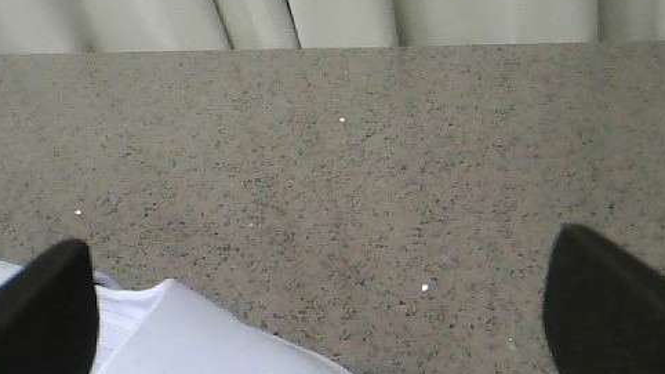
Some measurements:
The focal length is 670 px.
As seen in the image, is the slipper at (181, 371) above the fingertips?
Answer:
No.
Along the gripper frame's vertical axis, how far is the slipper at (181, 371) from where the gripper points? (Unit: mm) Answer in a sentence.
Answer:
For the arm to point straight at the slipper at (181, 371), its up/down shift in gripper coordinates is 121 mm down.
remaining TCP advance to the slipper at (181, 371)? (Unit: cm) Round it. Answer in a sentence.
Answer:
The along-axis distance from the fingertips to the slipper at (181, 371) works out to 11 cm.
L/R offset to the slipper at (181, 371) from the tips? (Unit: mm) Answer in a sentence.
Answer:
The horizontal offset in the image from the tool tip to the slipper at (181, 371) is 54 mm left.
